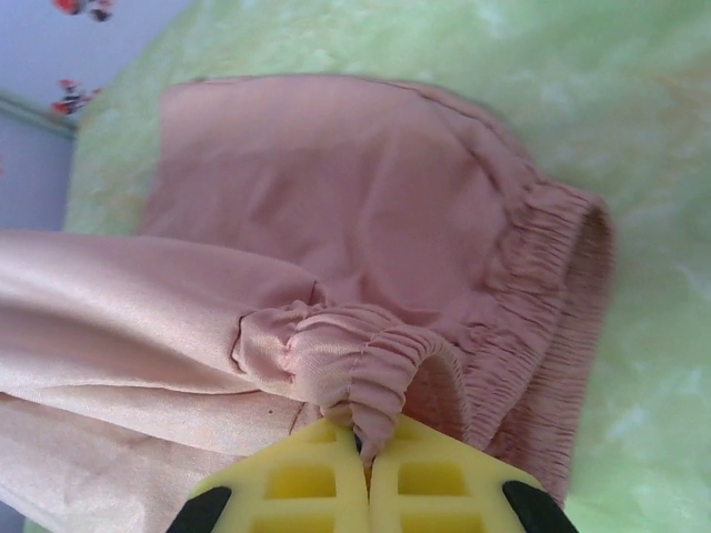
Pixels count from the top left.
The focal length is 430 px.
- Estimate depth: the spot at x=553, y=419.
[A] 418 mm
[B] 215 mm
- [B]
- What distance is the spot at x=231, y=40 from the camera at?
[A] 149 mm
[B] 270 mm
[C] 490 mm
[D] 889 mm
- [C]
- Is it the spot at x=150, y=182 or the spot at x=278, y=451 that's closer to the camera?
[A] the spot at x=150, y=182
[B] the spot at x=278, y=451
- [B]
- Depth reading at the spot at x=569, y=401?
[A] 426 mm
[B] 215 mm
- [B]
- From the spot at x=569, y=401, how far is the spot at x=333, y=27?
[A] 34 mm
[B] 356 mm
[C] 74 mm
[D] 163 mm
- [B]
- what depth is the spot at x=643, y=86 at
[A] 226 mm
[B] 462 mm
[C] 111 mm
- [A]
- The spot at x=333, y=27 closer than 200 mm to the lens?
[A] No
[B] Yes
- [A]
